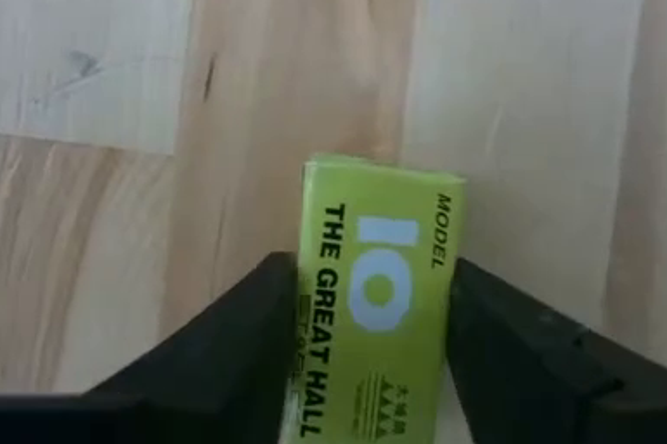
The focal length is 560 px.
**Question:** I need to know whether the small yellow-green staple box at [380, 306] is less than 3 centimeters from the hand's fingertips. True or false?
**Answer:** True

